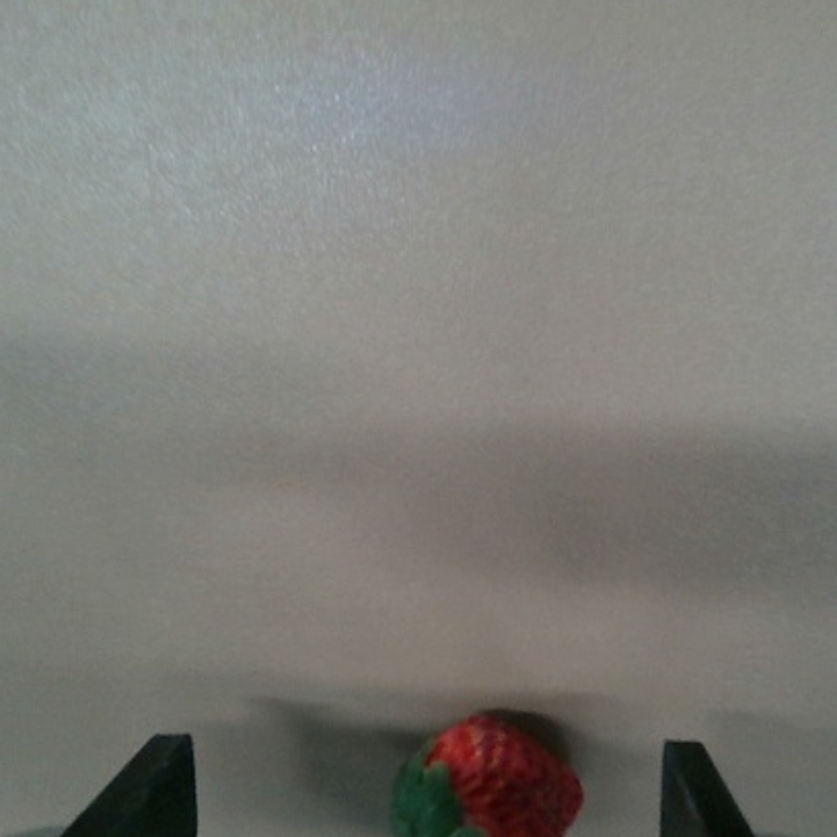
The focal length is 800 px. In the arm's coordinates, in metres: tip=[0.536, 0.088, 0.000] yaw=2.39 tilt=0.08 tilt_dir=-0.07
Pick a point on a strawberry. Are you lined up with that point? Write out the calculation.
Strawberry: at (486, 803)
Going straight down, the gripper lands at: (436, 757)
Error right in the picture ≈ 0.011 m
Error up in the picture ≈ 0.000 m
Picture right, in the arm's axes = (cos(yaw), sin(yaw)) = (cos(2.39), sin(2.39)) = (-0.731, 0.683)
Picture up, in the arm's axes = (-sin(yaw), cos(yaw)) = (-0.683, -0.731)
Move = error right × picture right + error up × picture up = 0.011 × (-0.731, 0.683) + 0.000 × (-0.683, -0.731) = (-0.008, 0.008) m
Goal = tip + move = (0.536, 0.088) + (-0.008, 0.008) = (0.528, 0.096) m
Distance to move = √((-0.008)² + 0.008²) = 0.011 m
Lined up (within 0.02 m)? 0.011 < 0.02, so yes
